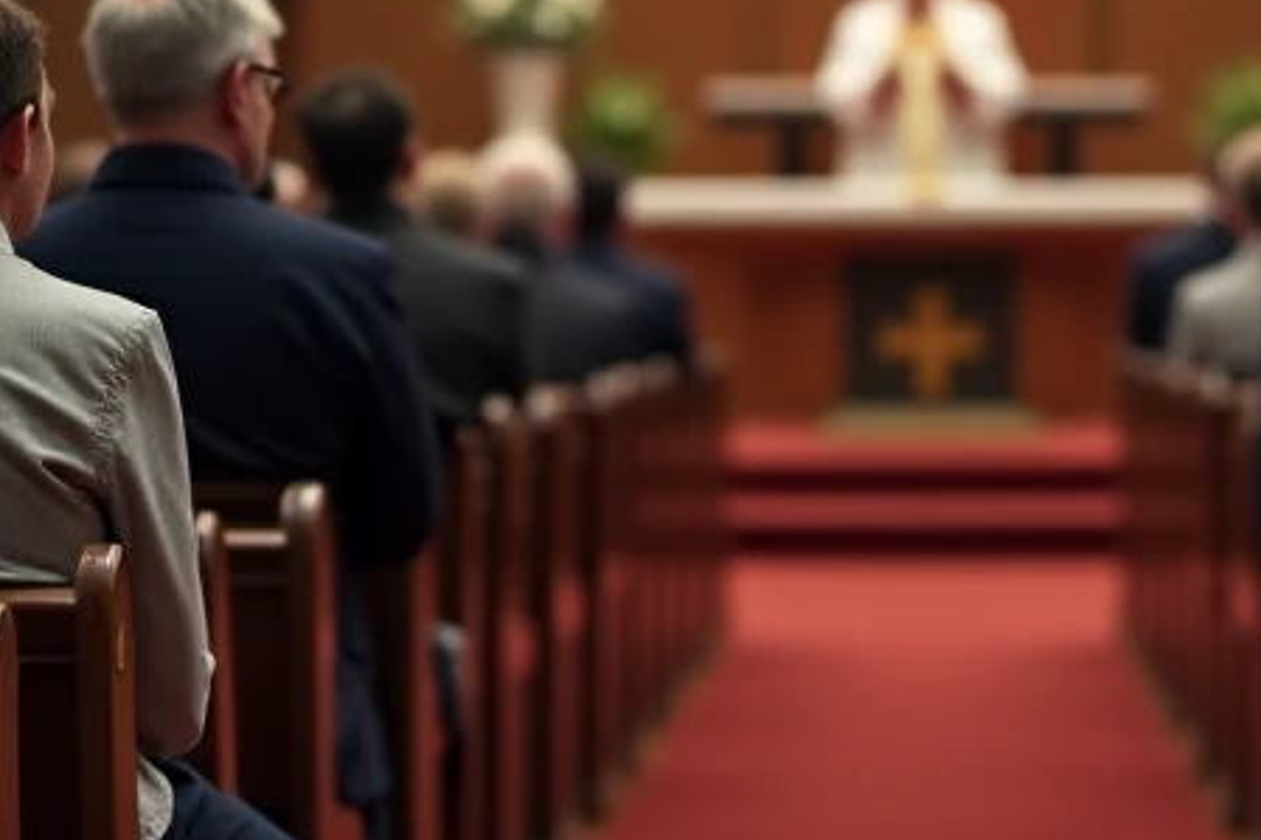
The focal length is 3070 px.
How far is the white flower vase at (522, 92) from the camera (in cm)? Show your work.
Endpoints: (527, 48), (527, 134)
Physical span ≈ 31.6 cm
Span in pixels = 134 - 48 = 86 px
Distance = focal length × physical span / span in pixels = 3070 × 31.6 / 86 = 1128.0 cm
